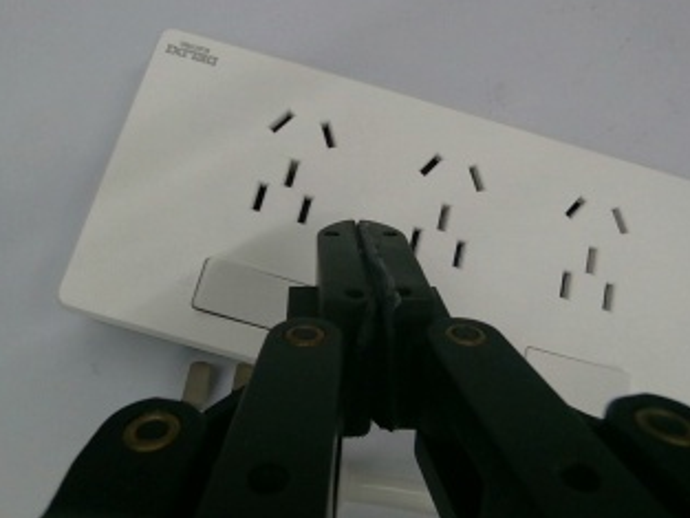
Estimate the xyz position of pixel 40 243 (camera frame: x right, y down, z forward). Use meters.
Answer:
(-0.095, -0.005, 0.144)

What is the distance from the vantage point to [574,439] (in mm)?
56

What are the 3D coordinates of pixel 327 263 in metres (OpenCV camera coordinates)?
(-0.003, 0.001, 0.091)

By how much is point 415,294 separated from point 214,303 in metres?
0.06

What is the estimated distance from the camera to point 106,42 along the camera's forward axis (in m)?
0.16

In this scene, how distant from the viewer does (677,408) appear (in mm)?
63

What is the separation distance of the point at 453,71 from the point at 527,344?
0.333ft

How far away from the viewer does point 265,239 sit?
0.420 feet

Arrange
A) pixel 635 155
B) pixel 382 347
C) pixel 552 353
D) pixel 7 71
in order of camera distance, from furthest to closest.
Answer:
pixel 635 155, pixel 7 71, pixel 552 353, pixel 382 347

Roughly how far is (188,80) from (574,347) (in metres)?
0.13

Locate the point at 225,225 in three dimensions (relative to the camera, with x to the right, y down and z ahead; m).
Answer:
(-0.032, -0.009, 0.127)

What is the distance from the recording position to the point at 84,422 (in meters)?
0.14

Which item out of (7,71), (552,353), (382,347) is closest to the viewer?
(382,347)

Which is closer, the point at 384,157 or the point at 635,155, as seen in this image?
the point at 384,157

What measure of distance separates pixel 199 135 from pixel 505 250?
0.09 metres

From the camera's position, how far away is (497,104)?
17.4 centimetres

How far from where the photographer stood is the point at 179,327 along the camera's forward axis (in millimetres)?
121

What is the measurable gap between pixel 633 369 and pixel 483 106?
0.321 ft

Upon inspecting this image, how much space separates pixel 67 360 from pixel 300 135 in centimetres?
9.6

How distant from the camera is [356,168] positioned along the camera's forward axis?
0.14 m

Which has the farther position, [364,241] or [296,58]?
[296,58]

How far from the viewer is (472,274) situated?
13.3 cm

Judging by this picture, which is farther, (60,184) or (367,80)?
(367,80)
